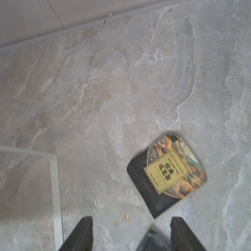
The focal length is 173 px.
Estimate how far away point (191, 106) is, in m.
0.262
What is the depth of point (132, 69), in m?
0.290
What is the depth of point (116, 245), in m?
0.237
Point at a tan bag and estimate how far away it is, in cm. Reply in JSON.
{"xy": [166, 173], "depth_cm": 24.3}
